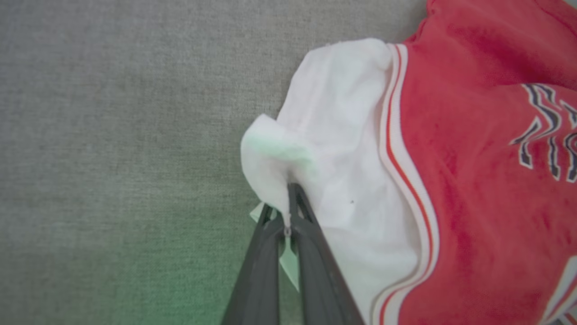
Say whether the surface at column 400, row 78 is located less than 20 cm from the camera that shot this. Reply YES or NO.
YES.

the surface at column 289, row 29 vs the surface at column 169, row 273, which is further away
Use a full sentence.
As for the surface at column 289, row 29 and the surface at column 169, row 273, the farther away is the surface at column 289, row 29.

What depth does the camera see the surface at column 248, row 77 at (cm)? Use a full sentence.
The camera is separated from the surface at column 248, row 77 by 12.4 cm.

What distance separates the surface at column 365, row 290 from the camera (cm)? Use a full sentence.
The distance between the camera and the surface at column 365, row 290 comes out to 9.9 cm.

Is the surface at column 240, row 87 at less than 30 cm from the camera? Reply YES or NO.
YES.

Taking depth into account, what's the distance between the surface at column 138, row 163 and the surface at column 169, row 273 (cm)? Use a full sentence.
Between the surface at column 138, row 163 and the surface at column 169, row 273, the distance is 5.2 cm.

